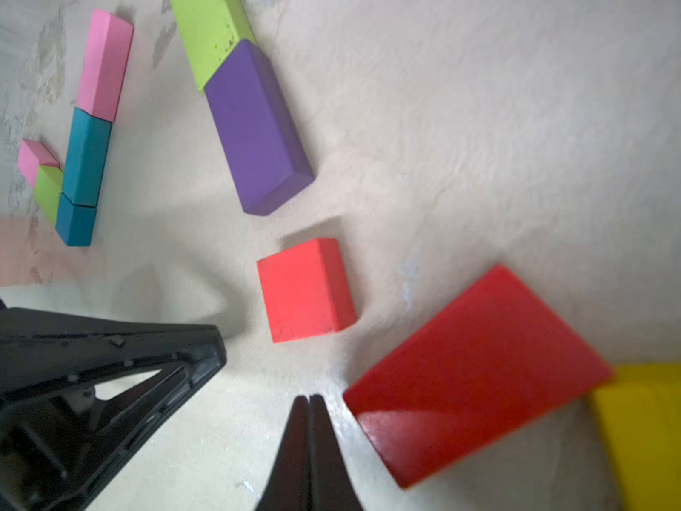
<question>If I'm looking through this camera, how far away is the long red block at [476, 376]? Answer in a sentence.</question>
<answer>From where the picture was taken, the long red block at [476, 376] is about 0.078 m away.</answer>
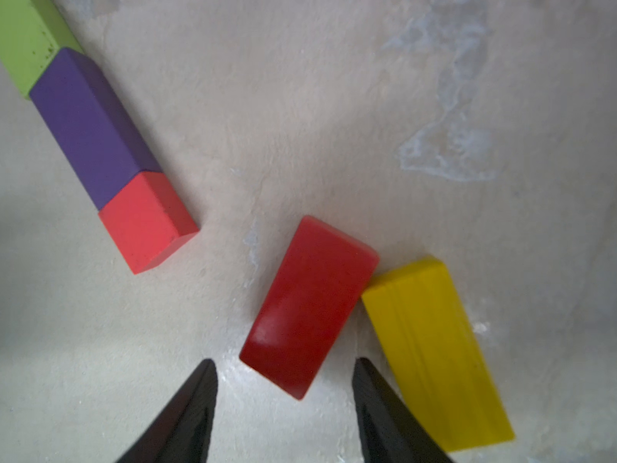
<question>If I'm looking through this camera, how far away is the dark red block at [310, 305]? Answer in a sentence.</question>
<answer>From where the picture was taken, the dark red block at [310, 305] is about 0.096 m away.</answer>
